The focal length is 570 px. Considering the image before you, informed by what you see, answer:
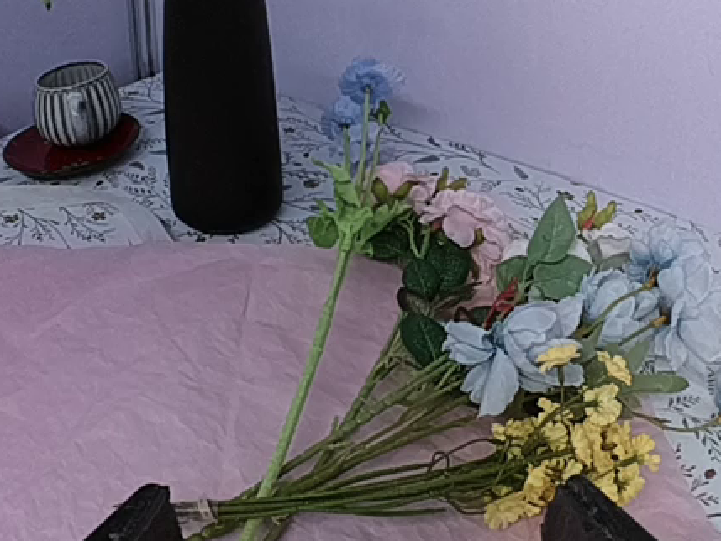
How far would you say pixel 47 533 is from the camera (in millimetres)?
244

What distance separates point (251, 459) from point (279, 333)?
100mm

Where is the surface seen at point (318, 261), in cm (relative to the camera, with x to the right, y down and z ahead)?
(-3.1, -0.7, 42.8)

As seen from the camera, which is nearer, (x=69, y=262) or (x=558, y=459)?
(x=558, y=459)

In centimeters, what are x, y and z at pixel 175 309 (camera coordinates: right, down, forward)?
(-12.8, 2.9, 38.3)

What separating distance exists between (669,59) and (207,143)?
0.422m

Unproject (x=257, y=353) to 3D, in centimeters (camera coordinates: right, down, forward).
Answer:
(-6.5, 5.4, 36.1)

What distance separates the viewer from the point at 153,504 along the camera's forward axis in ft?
0.290

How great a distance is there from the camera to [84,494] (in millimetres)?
267

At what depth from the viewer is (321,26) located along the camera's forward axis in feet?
2.104

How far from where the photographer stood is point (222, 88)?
39.1 centimetres

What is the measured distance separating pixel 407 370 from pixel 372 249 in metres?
0.105

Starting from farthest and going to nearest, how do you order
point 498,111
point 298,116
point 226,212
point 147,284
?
1. point 298,116
2. point 498,111
3. point 226,212
4. point 147,284

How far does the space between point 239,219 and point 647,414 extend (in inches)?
13.33

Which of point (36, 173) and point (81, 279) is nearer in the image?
point (81, 279)

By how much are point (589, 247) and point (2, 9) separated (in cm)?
72.4

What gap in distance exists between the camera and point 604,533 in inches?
2.94

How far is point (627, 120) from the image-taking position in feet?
1.683

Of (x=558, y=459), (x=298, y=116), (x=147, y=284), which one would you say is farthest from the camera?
(x=298, y=116)

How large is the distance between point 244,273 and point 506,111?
1.109 ft

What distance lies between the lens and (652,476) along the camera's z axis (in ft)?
0.958

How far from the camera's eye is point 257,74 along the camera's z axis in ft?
1.324
